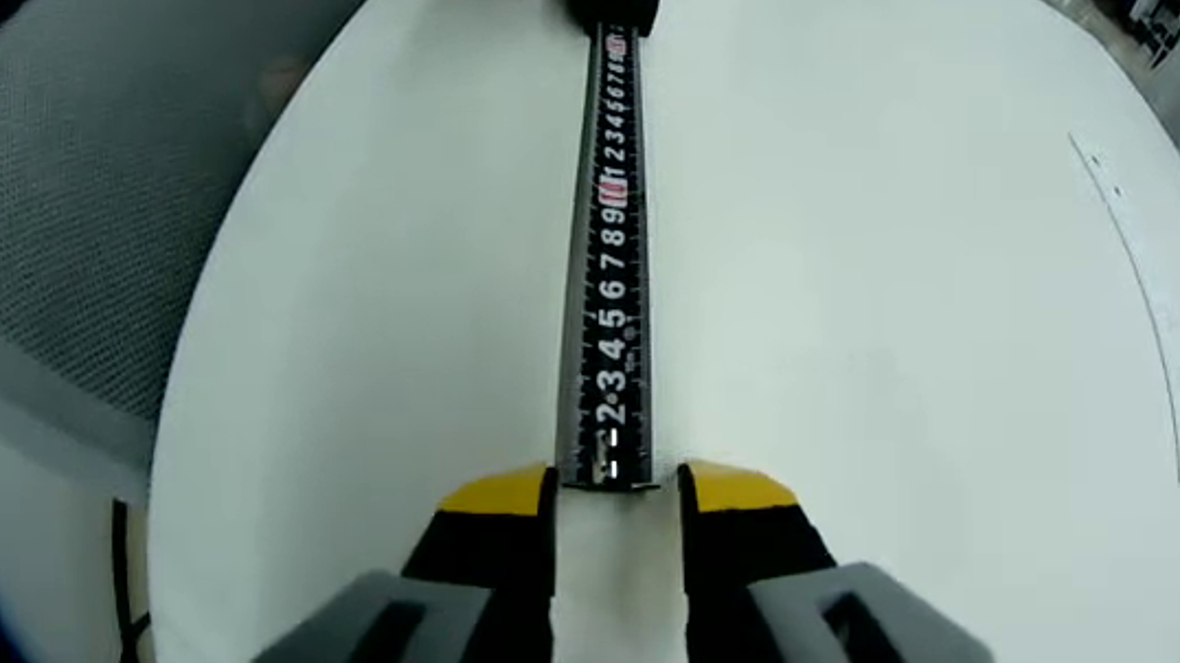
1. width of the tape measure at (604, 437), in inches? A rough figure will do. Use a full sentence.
The real width of the tape measure at (604, 437) is roughly 1 in.
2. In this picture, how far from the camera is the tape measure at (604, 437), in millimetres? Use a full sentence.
From the lens, the tape measure at (604, 437) is about 125 mm away.
